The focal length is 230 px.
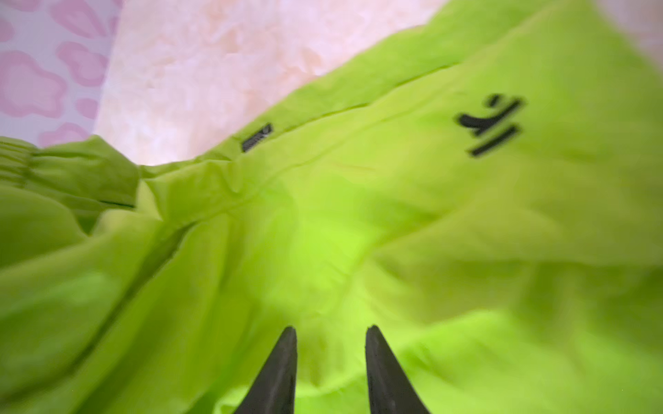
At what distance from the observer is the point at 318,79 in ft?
0.645

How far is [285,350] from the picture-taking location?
79 mm

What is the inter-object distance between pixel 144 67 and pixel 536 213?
0.451m

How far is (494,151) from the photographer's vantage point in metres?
0.131

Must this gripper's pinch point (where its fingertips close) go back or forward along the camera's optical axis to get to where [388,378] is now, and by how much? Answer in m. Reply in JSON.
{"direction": "back", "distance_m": 0.028}

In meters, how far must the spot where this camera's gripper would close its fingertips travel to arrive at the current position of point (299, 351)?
0.088

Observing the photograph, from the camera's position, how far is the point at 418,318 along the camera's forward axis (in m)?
0.131

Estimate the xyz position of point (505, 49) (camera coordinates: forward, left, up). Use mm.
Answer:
(132, -100, 84)

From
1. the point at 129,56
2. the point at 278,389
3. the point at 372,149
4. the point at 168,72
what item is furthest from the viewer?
the point at 129,56

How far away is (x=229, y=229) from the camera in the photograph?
0.200 meters

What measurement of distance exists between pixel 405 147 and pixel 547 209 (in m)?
0.078

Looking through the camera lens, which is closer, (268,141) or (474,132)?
(474,132)

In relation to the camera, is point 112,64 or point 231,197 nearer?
point 231,197

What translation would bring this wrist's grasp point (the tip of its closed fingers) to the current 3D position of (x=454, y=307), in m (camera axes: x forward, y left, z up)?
(0.031, -0.069, 0.000)

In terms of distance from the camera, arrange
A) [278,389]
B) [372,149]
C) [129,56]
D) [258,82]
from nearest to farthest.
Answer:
[278,389], [372,149], [258,82], [129,56]

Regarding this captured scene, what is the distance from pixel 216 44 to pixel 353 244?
0.258 meters

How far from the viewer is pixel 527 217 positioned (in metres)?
0.116

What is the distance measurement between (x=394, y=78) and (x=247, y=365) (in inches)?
8.98

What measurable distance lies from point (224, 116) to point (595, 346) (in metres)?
0.307

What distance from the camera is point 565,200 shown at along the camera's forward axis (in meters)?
0.112

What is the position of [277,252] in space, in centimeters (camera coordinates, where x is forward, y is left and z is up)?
(19.3, 4.3, -3.5)

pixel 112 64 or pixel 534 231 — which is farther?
pixel 112 64

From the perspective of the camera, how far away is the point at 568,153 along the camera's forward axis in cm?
11.6

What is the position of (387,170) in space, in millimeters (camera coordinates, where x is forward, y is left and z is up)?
(154, -39, 23)

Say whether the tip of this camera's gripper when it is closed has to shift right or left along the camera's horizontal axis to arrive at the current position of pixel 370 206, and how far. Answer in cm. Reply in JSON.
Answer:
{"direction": "right", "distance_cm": 2.9}

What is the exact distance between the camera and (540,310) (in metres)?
0.113

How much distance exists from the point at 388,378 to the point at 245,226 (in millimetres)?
167
